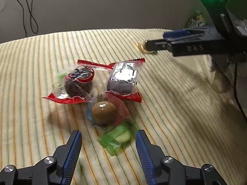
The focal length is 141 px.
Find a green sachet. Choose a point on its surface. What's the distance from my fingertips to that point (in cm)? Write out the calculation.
Where the fingertips would meet: at (109, 132), depth ≈ 13.1 cm
Green sachet: at (117, 138), depth ≈ 14.6 cm
Forward = object depth - fingertip depth = 14.6 - 13.1 = 1.5 cm
Right of the fingertips ≈ 0.9 cm
Down from the fingertips ≈ 1.1 cm
Straight-line distance = √(forward² + right² + down²) = √(1.5² + 0.9² + 1.1²) = 2.1 cm
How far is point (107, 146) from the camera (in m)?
0.141
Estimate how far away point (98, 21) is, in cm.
56.9
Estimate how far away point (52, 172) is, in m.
0.069
